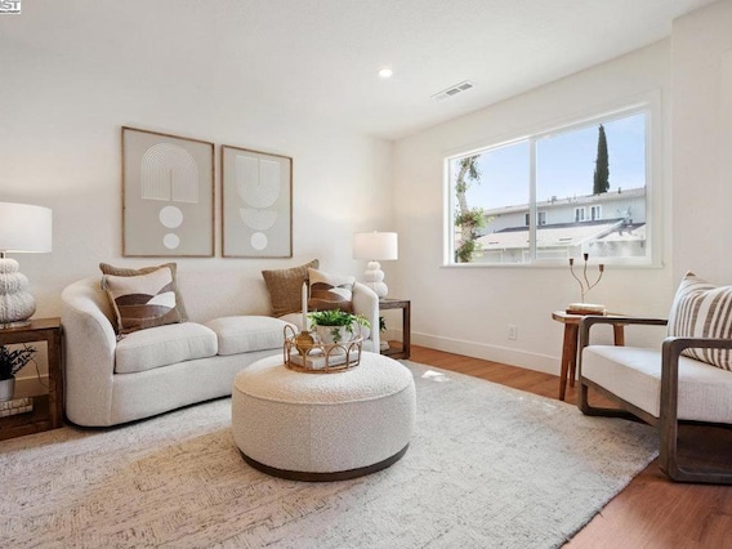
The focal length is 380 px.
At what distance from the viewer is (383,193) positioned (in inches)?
184

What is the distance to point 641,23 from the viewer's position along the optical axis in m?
2.49

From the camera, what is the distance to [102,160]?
111 inches

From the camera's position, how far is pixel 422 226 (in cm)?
440

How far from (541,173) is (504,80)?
2.80ft

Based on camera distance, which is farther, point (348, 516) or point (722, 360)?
point (722, 360)

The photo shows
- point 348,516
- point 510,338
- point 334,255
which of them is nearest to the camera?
point 348,516

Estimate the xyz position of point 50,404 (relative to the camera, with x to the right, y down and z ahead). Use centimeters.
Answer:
(-175, 72, 205)

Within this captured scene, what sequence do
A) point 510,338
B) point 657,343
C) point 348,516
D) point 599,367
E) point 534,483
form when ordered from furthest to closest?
1. point 510,338
2. point 657,343
3. point 599,367
4. point 534,483
5. point 348,516

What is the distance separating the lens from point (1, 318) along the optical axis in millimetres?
2044

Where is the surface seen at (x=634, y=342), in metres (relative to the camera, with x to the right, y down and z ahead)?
(1.93, 0.49, 2.84)

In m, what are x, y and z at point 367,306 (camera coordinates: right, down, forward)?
(0.01, 0.26, 3.22)

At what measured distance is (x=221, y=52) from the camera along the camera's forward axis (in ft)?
8.82

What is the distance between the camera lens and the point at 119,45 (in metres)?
2.55

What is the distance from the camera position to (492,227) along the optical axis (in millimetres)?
3857

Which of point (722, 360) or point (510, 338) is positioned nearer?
point (722, 360)

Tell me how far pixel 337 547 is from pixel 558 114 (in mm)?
3435

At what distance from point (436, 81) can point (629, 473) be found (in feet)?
9.61

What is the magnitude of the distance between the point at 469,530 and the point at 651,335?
2222 millimetres

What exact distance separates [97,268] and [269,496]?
2.35 metres

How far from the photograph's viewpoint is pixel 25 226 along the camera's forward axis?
6.88ft

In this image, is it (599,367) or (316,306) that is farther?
(316,306)

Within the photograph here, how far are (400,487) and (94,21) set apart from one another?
311cm
